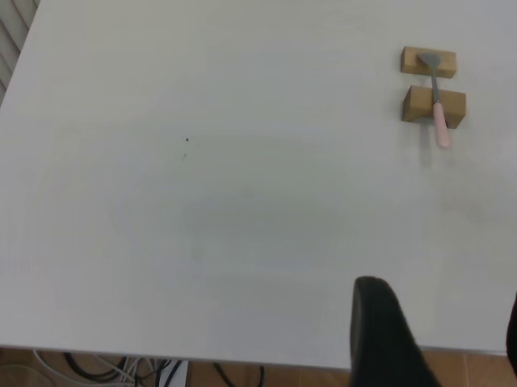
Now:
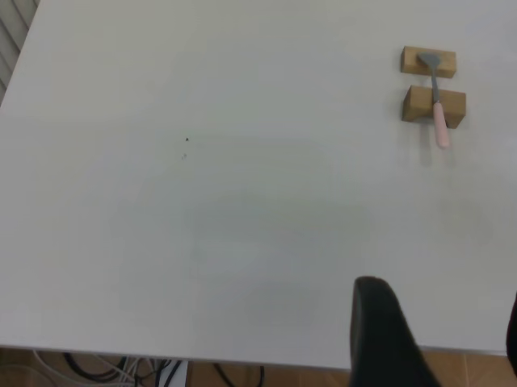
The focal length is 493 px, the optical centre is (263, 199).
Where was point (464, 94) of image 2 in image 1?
[463, 95]
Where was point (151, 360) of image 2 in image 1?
[151, 360]
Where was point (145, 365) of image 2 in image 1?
[144, 365]
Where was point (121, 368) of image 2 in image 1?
[121, 368]
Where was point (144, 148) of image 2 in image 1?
[144, 148]
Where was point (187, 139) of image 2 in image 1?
[187, 140]
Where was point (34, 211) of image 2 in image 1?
[34, 211]
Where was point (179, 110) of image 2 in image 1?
[180, 111]
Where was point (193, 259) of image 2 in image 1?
[193, 259]
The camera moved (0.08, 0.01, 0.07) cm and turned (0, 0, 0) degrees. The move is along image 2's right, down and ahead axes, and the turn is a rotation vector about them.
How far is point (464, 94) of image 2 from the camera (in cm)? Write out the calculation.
In image 1: (463, 95)
Lens distortion: small
Without the rotation = (463, 95) rotated by (0, 0, 0) degrees = (463, 95)
Disparity in x = 463 − 464 = -1 px, too small to triangulate
Estimated depth ≈ 56.1 cm
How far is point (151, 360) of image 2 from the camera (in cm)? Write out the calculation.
In image 1: (151, 360)
Lens distortion: small
Without the rotation = (151, 360) rotated by (0, 0, 0) degrees = (151, 360)
Disparity in x = 151 − 151 = 0 px, too small to triangulate
Estimated depth ≈ 136.6 cm
